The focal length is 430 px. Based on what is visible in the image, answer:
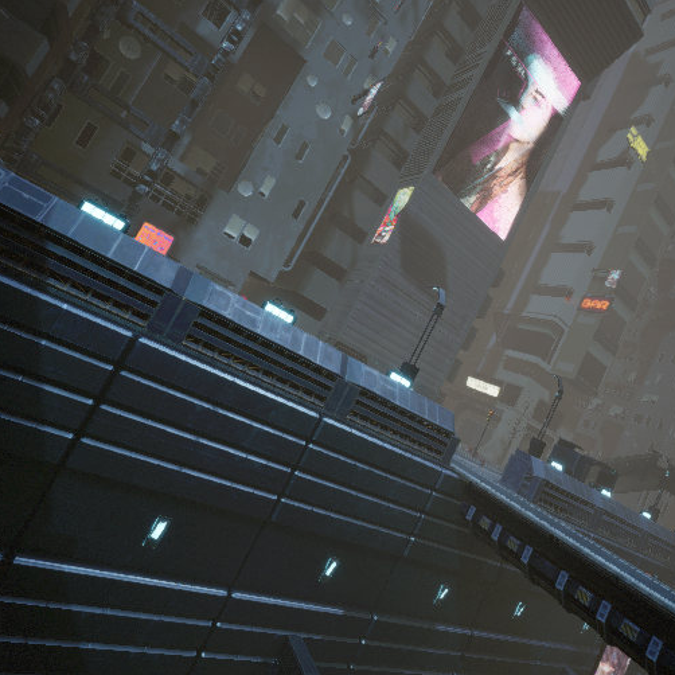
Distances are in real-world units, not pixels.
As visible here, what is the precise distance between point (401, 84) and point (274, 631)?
104ft

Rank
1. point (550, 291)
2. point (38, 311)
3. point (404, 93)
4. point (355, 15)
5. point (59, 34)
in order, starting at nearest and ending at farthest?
point (38, 311), point (59, 34), point (355, 15), point (404, 93), point (550, 291)

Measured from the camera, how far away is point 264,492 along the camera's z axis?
13.7m

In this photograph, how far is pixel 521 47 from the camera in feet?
159

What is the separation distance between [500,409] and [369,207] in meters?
30.8

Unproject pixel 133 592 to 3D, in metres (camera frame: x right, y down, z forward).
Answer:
(-5.55, 6.97, 12.38)

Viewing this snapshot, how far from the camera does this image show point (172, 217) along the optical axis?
74.2ft

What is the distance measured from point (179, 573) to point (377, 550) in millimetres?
6862

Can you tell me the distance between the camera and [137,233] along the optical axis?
20.5 m

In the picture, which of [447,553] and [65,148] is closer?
[447,553]

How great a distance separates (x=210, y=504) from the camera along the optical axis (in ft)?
42.4

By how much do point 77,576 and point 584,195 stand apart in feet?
198

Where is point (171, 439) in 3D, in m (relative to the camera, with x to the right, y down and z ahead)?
(-4.49, 2.74, 12.08)

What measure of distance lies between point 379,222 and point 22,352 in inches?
911

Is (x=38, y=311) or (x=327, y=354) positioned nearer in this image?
(x=38, y=311)

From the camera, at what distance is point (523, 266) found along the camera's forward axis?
55013 mm

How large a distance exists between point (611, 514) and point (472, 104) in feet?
141

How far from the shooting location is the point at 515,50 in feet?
158

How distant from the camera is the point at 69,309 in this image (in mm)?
10508

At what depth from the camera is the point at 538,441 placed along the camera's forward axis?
23.7 m

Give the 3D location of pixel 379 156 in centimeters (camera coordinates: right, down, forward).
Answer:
(294, -1237, 2879)

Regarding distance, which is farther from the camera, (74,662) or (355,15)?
(355,15)

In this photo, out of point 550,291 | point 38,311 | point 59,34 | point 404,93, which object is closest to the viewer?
point 38,311
